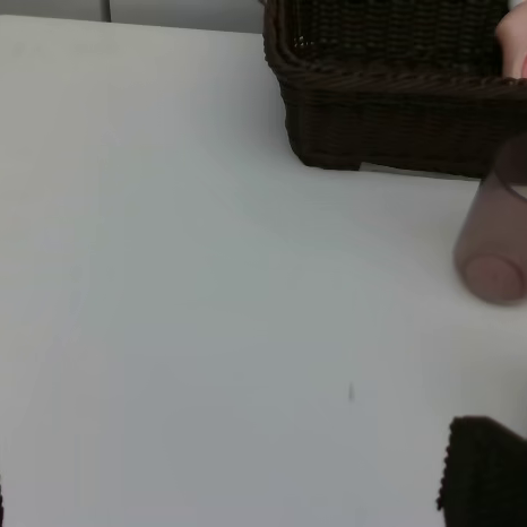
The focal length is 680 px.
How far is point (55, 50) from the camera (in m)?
0.62
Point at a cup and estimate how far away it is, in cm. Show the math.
Pixel: (507, 245)
Edge pixels: (506, 143), (506, 303)
Size in the image = 303 - 143 = 160 px
Physical size ≈ 10.5 cm
Depth = focal length · physical size / size in the image = 680 · 10.5 / 160 = 44.6 cm
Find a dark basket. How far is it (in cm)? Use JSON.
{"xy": [394, 84], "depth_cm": 44.8}
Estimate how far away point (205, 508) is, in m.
0.37
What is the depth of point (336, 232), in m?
0.50
